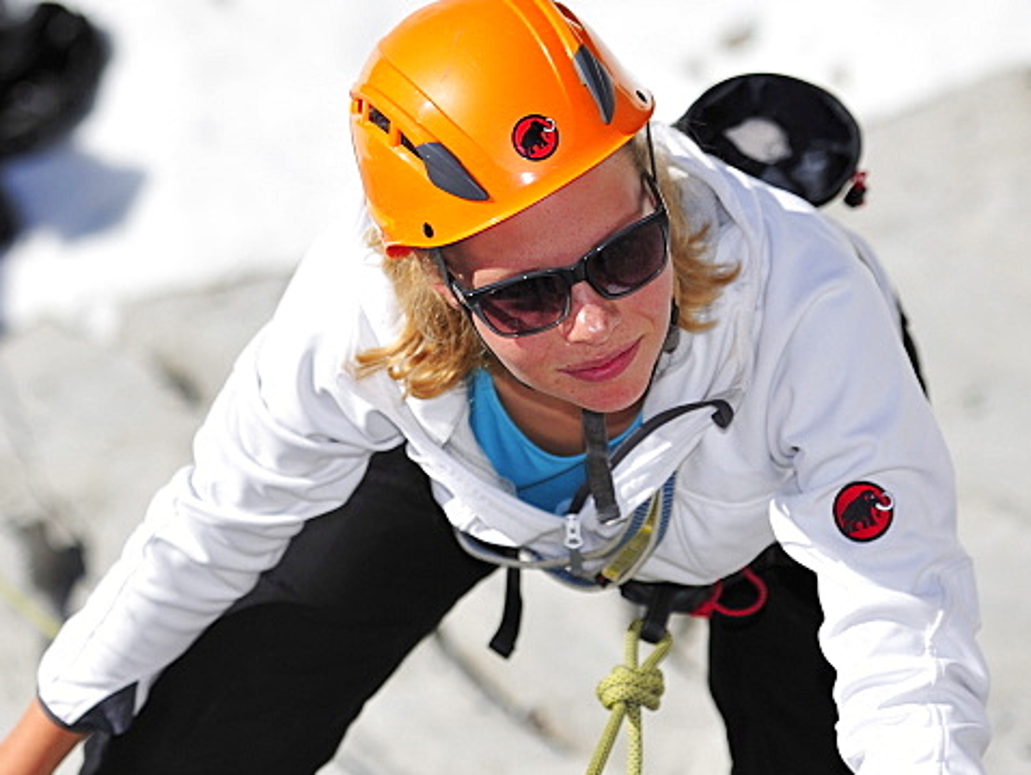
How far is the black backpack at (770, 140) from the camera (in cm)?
244.5
